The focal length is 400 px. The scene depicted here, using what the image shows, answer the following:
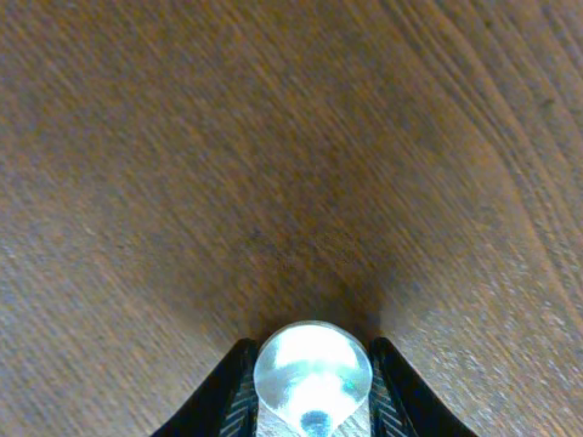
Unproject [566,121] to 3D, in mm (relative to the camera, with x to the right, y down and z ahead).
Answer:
(67, -24, 91)

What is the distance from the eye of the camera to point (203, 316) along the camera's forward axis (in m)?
0.10

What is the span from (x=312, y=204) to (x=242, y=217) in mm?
17

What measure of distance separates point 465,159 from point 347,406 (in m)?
0.06

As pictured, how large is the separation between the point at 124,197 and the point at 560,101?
0.11 meters

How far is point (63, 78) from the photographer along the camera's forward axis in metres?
0.09

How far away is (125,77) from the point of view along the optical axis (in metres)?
0.09

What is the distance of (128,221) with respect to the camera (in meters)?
0.10

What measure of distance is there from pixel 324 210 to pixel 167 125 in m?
0.04

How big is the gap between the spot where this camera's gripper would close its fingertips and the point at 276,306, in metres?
0.01

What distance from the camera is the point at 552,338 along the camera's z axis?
99 millimetres

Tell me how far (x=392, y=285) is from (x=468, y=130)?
0.138ft

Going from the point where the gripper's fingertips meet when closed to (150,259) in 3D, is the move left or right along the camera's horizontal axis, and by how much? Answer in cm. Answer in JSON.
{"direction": "left", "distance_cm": 3.9}

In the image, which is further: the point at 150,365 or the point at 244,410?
the point at 150,365

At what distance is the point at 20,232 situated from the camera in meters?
0.10

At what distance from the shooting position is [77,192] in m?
0.10

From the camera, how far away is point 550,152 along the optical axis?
92 mm

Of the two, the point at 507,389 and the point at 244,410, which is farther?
the point at 507,389

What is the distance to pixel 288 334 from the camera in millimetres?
88

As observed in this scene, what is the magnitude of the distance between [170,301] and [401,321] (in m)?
0.06

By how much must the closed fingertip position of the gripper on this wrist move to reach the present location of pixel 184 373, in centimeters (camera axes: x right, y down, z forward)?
(-3.2, 0.5, 0.6)

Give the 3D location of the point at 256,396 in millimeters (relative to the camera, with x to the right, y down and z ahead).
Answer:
(-8, 41, 91)

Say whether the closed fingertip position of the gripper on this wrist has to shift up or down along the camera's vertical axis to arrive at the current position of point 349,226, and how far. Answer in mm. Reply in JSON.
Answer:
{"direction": "up", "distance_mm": 32}

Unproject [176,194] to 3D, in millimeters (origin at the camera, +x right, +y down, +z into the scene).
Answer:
(-27, -6, 95)
